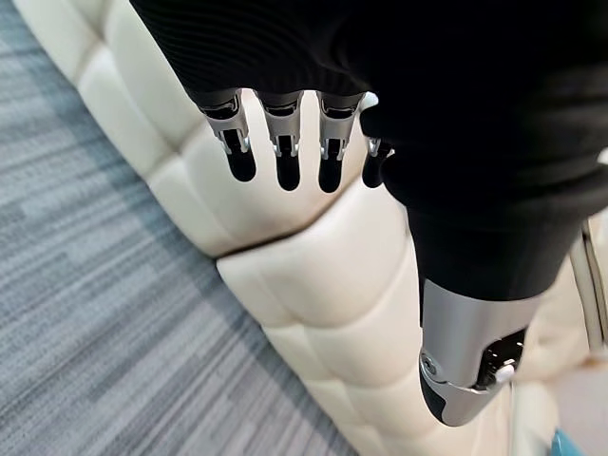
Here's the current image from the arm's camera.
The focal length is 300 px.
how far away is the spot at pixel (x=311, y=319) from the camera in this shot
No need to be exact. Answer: approx. 56cm
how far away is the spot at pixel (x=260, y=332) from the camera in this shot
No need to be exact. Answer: approx. 79cm
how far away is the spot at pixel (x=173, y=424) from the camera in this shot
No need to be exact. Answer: approx. 61cm
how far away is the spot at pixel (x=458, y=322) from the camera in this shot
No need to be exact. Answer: approx. 7cm
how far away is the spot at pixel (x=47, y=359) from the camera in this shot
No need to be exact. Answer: approx. 49cm
